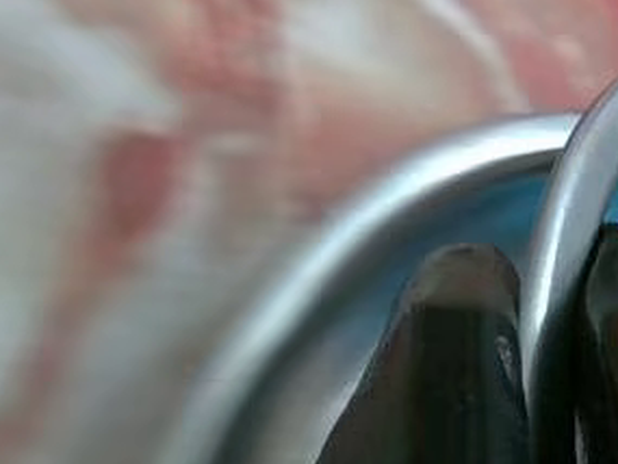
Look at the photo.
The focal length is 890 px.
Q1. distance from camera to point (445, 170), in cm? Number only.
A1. 17.8

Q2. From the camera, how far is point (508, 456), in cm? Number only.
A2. 6.1

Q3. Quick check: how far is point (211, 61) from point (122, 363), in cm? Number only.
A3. 5.8

